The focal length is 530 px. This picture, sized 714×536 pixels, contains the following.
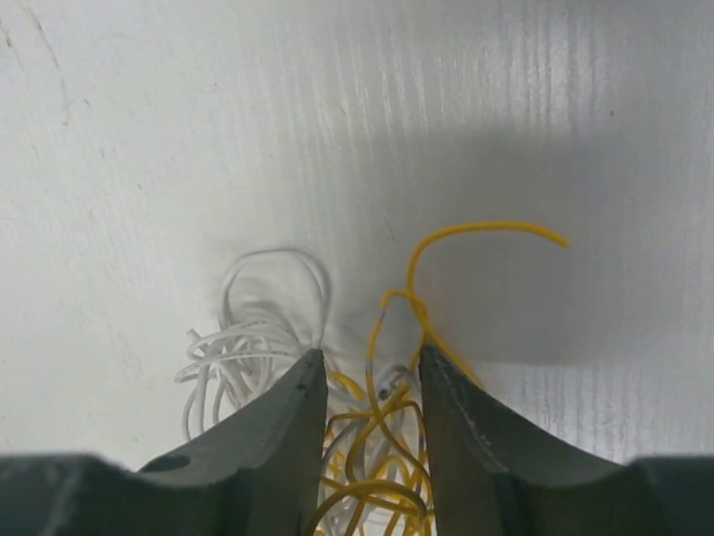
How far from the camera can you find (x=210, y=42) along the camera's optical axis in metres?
0.144

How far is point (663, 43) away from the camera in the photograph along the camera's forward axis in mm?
99

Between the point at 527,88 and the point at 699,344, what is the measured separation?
2.72 inches

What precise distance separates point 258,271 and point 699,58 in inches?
4.84

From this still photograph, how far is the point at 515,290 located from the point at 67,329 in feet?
0.614

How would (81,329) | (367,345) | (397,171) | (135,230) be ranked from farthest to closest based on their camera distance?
(81,329)
(135,230)
(367,345)
(397,171)

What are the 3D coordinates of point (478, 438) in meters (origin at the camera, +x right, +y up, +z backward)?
(0.019, -0.027, -0.082)

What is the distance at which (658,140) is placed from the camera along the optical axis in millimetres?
105

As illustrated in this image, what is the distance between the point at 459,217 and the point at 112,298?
14.0 cm

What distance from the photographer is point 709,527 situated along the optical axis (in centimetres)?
2.9

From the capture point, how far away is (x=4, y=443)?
11.58 inches

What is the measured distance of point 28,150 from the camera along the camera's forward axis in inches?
7.55

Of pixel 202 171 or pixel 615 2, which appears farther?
pixel 202 171

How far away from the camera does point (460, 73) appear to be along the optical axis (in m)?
0.118

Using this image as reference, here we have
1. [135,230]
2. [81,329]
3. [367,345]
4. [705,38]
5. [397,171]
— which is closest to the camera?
[705,38]

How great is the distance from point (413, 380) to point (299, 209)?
0.196ft

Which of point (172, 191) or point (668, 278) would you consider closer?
point (668, 278)

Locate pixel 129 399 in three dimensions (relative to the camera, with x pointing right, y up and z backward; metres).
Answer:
(-0.096, -0.056, -0.222)

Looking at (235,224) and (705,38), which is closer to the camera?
(705,38)

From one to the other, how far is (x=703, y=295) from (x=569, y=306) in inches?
1.11

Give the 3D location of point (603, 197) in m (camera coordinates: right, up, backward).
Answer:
(0.054, 0.015, -0.113)

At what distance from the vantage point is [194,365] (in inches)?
7.56

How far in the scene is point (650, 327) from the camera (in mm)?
118
